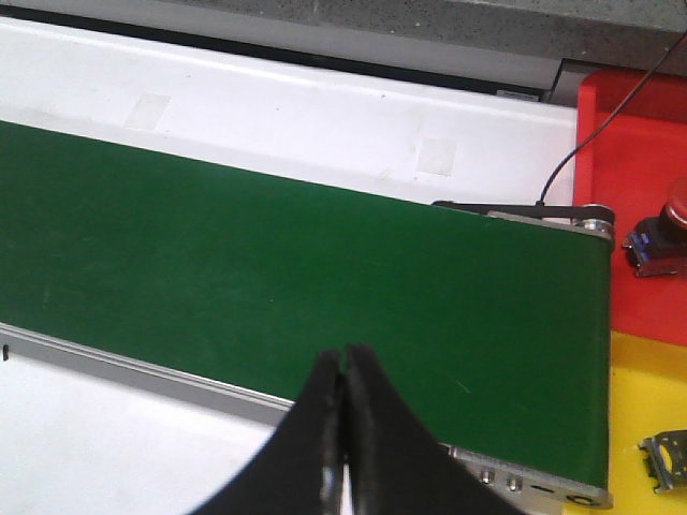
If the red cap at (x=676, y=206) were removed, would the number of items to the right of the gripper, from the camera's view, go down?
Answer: yes
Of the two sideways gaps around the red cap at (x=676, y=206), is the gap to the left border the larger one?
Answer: yes
